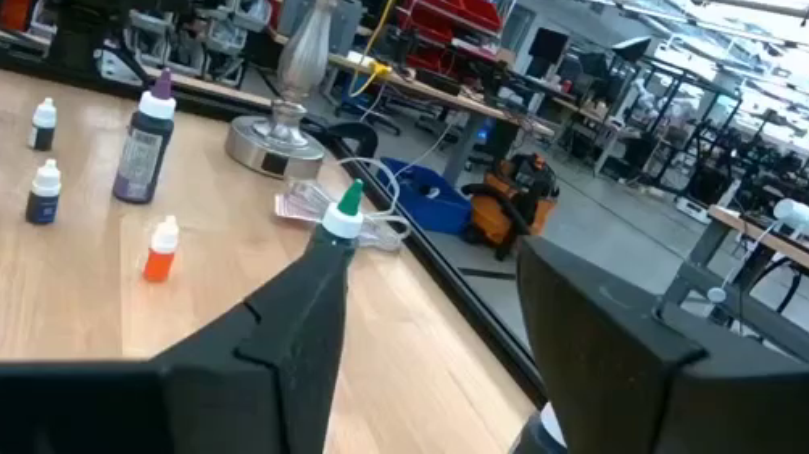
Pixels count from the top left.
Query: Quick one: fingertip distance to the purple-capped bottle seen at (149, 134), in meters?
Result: 0.384
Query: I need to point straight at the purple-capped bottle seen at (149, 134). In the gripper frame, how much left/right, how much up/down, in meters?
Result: 0.206 left, then 0.071 down
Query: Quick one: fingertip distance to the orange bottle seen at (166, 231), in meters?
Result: 0.301
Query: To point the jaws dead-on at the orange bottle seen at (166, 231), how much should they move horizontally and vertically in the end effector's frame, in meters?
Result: 0.162 left, then 0.114 down
